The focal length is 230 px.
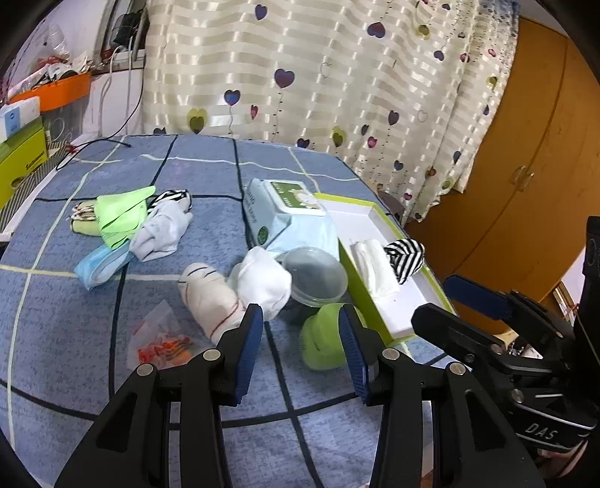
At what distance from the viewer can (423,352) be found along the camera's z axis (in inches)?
10.47

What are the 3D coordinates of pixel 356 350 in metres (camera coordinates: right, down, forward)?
(0.023, 0.040, 0.085)

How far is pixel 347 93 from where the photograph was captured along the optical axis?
62.1 cm

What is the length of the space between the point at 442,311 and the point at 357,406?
16.0 cm

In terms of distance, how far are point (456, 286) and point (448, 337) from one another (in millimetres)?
72

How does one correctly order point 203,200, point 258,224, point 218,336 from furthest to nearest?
1. point 203,200
2. point 258,224
3. point 218,336

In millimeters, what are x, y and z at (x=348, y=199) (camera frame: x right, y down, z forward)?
(98, -103, 438)

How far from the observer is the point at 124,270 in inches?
8.39

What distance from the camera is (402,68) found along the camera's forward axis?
57.7cm

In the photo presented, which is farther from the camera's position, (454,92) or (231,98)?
(454,92)

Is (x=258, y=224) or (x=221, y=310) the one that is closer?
(x=221, y=310)

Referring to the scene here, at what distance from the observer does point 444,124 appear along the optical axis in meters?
0.710

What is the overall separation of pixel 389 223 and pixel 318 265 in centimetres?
25.3

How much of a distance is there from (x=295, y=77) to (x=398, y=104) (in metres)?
0.429

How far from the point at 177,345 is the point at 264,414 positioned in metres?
0.097

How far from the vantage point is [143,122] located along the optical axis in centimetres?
45.2

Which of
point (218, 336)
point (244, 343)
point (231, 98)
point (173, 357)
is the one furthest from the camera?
point (231, 98)

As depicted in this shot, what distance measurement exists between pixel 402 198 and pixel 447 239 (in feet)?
1.012

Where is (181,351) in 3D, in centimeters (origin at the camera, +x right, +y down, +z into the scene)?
(-9.9, 8.4, 16.4)

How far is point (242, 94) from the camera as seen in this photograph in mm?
514

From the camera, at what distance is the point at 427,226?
1.058 m

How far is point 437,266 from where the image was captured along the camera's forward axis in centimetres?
102.8

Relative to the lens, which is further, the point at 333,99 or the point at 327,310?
the point at 333,99
